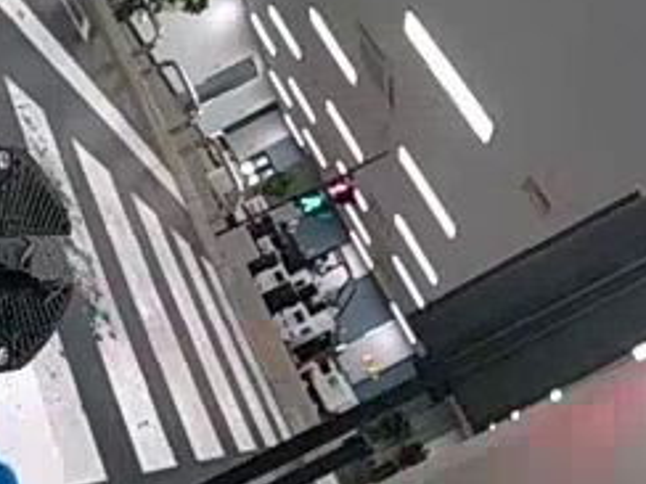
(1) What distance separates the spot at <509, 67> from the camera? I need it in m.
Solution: Looks like 3.85 meters.
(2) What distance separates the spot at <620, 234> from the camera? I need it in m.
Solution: Looks like 1.56 meters.
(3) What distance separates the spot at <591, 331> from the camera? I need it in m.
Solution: Looks like 1.50 meters.
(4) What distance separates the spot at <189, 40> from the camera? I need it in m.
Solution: Looks like 7.59 meters.
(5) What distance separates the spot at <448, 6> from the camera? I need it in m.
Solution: Looks like 4.19 meters.
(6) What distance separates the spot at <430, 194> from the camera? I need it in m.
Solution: Looks like 6.70 meters.
